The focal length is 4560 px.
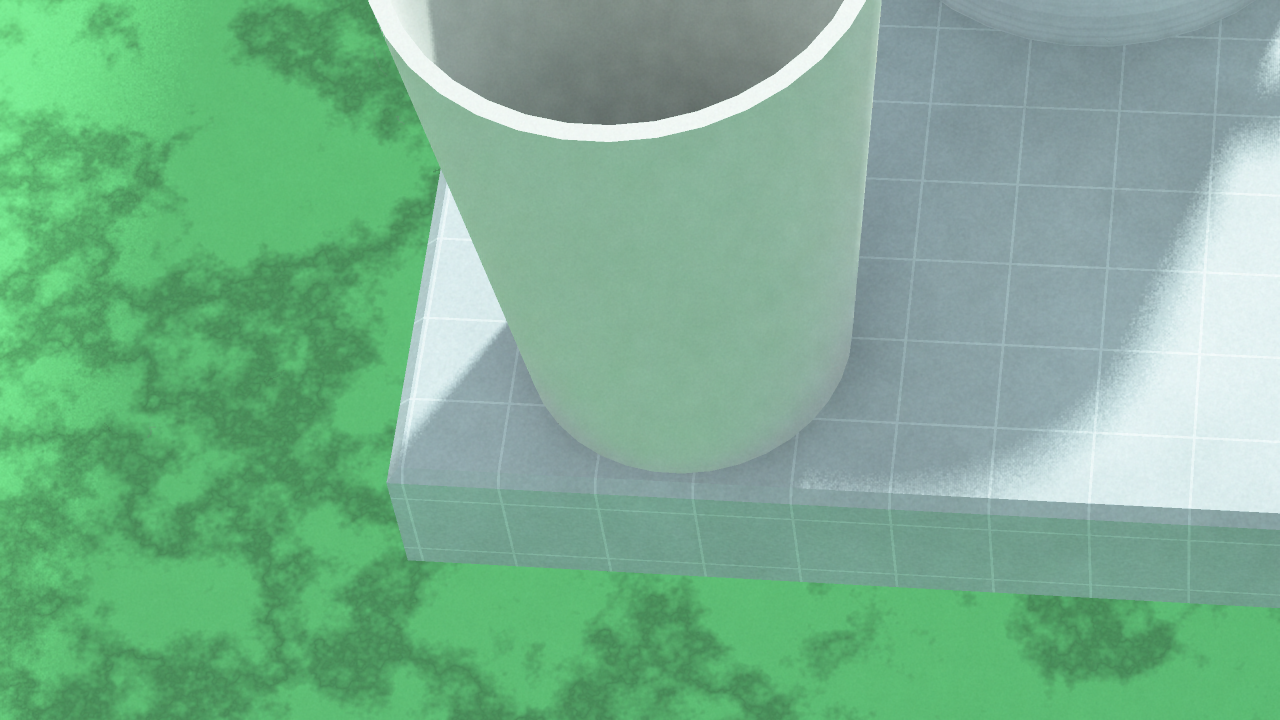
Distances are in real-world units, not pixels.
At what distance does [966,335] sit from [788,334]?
0.169ft

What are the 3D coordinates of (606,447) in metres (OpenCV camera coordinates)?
(-0.006, 0.015, 0.764)

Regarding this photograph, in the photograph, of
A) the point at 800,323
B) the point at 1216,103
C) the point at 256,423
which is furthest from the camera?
the point at 256,423

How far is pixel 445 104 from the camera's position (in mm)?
675

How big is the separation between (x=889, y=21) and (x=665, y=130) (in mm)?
155

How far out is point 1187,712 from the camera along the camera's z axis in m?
1.588

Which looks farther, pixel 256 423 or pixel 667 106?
pixel 256 423

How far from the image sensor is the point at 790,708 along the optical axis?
160.4 cm

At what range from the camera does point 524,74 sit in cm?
75.1

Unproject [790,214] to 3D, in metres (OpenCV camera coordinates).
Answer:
(0.023, -0.022, 0.701)

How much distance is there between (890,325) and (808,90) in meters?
0.111

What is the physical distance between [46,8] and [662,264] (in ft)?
3.739

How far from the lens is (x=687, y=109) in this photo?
0.772m

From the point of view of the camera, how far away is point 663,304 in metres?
0.711

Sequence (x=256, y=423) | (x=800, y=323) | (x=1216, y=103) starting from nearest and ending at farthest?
(x=800, y=323)
(x=1216, y=103)
(x=256, y=423)

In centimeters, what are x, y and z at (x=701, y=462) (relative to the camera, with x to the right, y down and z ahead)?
(1.0, 1.7, 76.2)

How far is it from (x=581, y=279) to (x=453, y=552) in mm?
98

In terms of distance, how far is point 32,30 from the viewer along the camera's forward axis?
1801 millimetres

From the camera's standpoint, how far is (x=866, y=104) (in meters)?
0.705

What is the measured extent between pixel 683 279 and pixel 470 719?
0.924m

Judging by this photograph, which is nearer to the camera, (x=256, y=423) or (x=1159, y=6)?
(x=1159, y=6)

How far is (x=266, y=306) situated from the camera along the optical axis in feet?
5.639

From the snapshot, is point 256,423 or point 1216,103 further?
point 256,423
